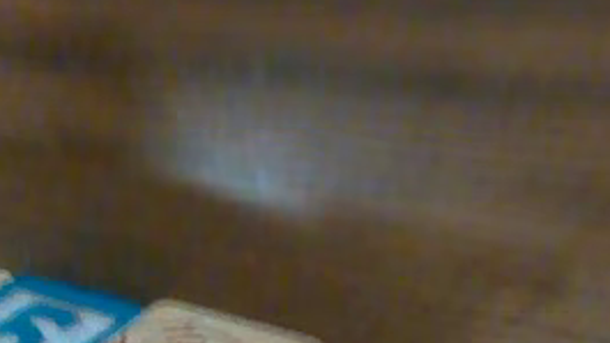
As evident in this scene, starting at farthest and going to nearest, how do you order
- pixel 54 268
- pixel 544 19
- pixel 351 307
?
pixel 54 268 → pixel 351 307 → pixel 544 19

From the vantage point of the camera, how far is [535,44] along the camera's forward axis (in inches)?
3.03

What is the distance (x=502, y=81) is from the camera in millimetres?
80

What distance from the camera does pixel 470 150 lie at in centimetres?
8.4

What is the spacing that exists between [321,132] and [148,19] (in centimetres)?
2.9

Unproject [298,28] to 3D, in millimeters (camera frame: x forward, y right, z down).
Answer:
(90, -1, -17)

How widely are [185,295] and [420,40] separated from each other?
5.6cm

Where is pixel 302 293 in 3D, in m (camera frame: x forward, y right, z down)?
(0.103, 0.000, 0.017)

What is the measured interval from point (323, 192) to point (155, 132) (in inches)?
1.08

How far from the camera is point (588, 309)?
82 mm

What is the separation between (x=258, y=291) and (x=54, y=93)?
0.043 meters

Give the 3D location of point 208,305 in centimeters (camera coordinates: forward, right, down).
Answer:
(11.3, -1.5, 2.1)

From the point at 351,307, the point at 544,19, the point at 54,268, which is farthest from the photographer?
the point at 54,268

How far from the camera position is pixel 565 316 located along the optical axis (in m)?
0.084

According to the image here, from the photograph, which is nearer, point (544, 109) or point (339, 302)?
point (544, 109)

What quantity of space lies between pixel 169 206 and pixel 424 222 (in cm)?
4.0

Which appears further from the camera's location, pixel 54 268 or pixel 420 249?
pixel 54 268

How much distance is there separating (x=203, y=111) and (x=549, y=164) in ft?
0.150

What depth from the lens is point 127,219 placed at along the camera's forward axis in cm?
11.6

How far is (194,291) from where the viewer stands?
114 millimetres

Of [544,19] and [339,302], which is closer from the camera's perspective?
[544,19]

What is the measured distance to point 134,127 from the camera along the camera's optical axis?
0.357ft

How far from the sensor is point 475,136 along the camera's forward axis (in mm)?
83
